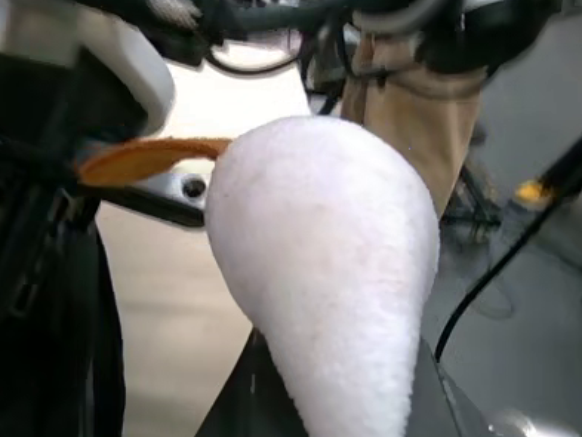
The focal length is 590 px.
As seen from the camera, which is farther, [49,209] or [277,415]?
[49,209]

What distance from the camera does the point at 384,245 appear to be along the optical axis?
66 mm

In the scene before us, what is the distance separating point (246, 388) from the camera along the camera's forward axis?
6.4 centimetres

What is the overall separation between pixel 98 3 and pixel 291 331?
7.4cm

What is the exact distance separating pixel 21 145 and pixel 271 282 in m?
0.095

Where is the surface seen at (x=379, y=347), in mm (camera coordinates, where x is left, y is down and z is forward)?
(-9, 13, 61)

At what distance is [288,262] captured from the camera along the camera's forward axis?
0.218ft

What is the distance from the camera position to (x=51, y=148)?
0.139m

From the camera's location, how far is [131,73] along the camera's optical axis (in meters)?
0.153

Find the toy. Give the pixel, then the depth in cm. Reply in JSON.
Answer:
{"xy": [335, 298], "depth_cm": 6.2}

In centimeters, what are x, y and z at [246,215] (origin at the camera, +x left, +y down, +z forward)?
(0.6, 0.0, 7.4)

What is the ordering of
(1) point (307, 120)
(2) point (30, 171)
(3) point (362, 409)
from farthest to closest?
(2) point (30, 171) → (1) point (307, 120) → (3) point (362, 409)

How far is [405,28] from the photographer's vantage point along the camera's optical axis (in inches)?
9.61

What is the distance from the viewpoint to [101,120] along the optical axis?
0.155 meters

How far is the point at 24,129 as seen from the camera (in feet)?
0.452

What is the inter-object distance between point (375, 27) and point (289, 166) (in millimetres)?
185

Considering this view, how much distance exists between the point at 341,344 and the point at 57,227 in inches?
4.36

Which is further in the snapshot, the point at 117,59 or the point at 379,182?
the point at 117,59
